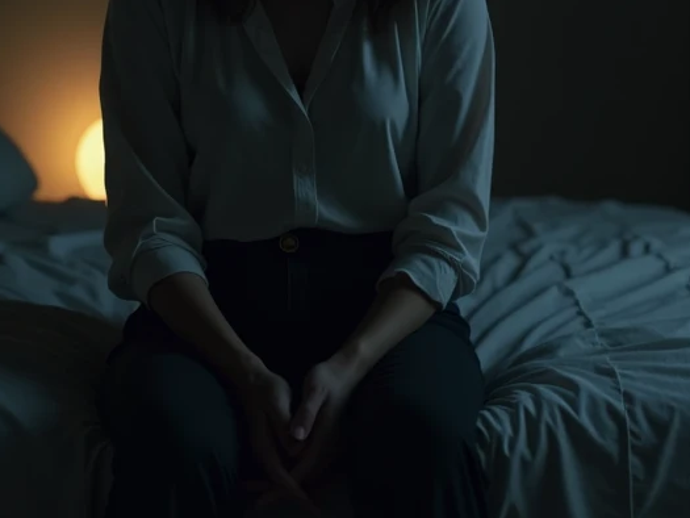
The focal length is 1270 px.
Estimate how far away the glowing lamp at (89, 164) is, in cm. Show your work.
Edge pixels: (95, 120), (98, 200)
Physical size ≈ 20.9 cm
Size in pixels = √((98 - 95)² + (200 - 120)²) = 80 px
Distance = focal length × physical size / size in pixels = 1270 × 20.9 / 80 = 331.8 cm
